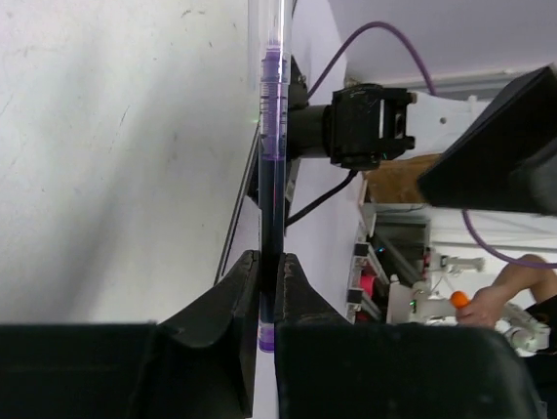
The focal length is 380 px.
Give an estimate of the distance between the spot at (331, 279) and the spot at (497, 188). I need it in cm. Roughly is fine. 58
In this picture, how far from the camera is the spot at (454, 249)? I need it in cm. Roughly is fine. 272
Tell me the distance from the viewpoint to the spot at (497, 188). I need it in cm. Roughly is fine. 14
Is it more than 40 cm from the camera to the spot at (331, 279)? yes
